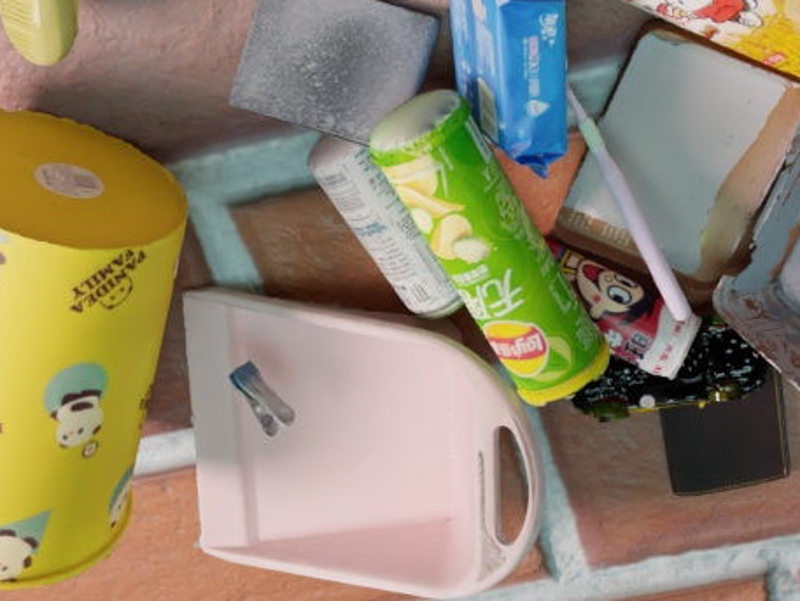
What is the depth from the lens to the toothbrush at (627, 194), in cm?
108.4
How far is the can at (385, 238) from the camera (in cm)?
112.2
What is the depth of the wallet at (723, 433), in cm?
123.6
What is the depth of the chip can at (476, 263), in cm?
105.6
